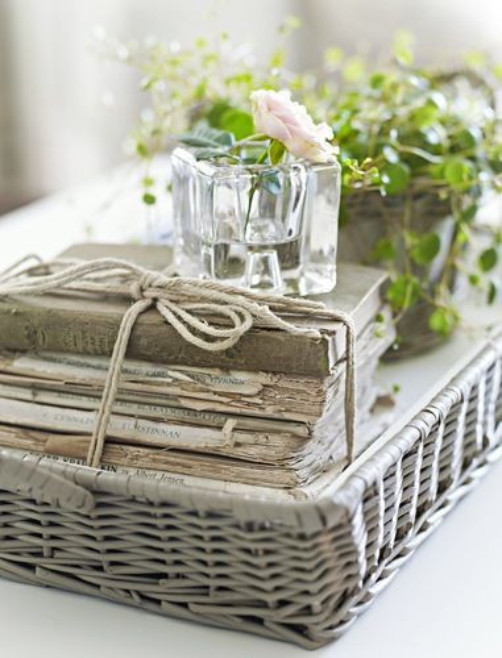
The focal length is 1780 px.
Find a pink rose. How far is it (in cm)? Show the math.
Pixel: (291, 125)
Edges: (251, 95), (334, 157)
Size in pixels = √((334 − 251)² + (157 − 95)²) = 104 px
Actual size ≈ 5.4 cm
Distance from the camera = focal length × actual size / size in pixels = 1780 × 5.4 / 104 = 92.4 cm
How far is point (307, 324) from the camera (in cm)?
92.1
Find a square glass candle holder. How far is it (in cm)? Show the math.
Pixel: (257, 223)
Edges: (173, 204), (336, 241)
Size in pixels = √((336 − 173)² + (241 − 204)²) = 167 px
Actual size ≈ 9.1 cm
Distance from the camera = focal length × actual size / size in pixels = 1780 × 9.1 / 167 = 97.0 cm
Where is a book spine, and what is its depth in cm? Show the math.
Pixel: (175, 478)
Edges: (9, 449), (307, 499)
Size in pixels = √((307 − 9)² + (499 − 449)²) = 302 px
Actual size ≈ 15.6 cm
Distance from the camera = focal length × actual size / size in pixels = 1780 × 15.6 / 302 = 91.9 cm
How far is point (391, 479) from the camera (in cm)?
89.0
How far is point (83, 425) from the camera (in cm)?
94.9
